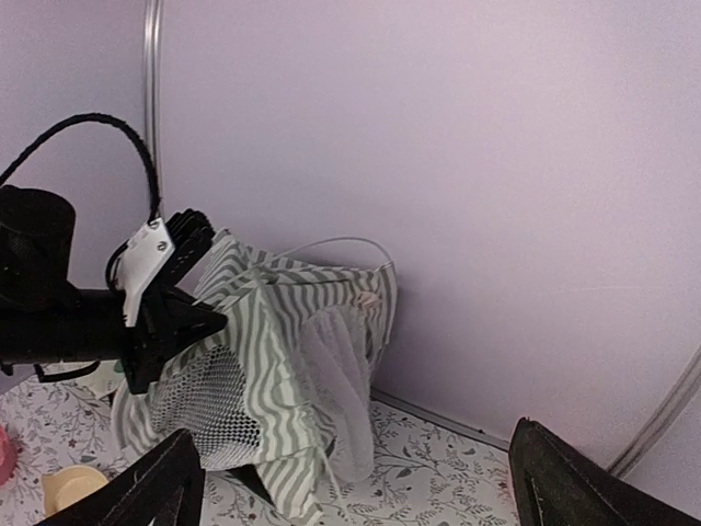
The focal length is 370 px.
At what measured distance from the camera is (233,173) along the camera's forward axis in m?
0.718

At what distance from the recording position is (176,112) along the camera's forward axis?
2.414 ft

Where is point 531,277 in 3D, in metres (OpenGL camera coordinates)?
(0.268, -0.025, -0.514)

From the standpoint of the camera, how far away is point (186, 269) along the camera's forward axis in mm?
252

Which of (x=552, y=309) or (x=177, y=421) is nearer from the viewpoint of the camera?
(x=177, y=421)

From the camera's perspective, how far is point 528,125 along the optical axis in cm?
43.9

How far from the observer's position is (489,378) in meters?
0.611

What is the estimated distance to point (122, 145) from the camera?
733 mm

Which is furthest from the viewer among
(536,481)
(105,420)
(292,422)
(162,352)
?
(105,420)

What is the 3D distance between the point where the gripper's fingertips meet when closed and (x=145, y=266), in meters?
0.210

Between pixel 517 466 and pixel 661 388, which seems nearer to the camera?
pixel 517 466

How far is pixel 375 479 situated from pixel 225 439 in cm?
33.5

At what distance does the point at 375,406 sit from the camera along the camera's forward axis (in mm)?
690

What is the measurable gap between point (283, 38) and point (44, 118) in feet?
1.663

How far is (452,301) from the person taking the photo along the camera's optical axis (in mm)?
592

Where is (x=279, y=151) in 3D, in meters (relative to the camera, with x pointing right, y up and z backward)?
(-0.130, 0.196, -0.646)

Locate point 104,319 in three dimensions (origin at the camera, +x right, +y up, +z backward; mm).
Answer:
(-182, -43, -231)

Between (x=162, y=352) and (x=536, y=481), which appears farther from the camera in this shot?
(x=162, y=352)

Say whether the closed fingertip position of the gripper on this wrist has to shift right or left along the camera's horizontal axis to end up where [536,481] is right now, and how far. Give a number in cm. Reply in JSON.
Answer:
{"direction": "right", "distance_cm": 4.7}

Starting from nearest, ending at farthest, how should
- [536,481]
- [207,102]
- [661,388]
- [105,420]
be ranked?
[536,481]
[661,388]
[105,420]
[207,102]

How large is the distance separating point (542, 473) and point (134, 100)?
0.949 m

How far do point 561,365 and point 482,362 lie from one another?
13.9cm

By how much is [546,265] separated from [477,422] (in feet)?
1.151

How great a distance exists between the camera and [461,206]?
52.9 centimetres

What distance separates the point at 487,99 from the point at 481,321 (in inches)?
13.55

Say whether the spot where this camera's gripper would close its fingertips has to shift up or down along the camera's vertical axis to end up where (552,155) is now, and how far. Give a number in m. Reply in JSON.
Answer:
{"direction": "up", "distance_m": 0.194}

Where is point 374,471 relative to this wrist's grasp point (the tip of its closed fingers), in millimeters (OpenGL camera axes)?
(35, -300, -464)
